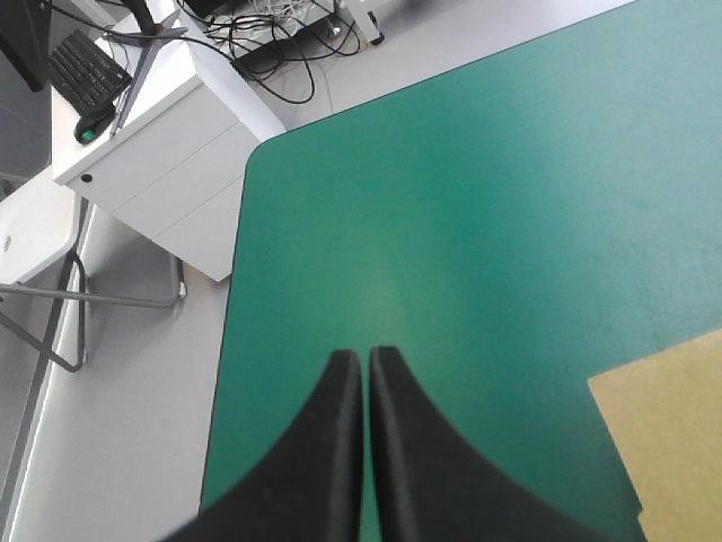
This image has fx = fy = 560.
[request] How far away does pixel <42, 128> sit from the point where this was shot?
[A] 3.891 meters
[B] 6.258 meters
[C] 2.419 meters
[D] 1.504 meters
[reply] C
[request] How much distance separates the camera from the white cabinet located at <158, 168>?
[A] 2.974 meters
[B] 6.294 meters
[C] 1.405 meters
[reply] C
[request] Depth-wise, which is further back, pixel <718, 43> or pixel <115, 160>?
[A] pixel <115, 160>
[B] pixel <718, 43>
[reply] A
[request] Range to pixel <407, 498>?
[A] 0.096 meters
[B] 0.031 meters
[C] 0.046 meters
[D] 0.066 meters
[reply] D
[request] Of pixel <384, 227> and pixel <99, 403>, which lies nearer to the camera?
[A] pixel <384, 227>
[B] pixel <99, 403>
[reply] A
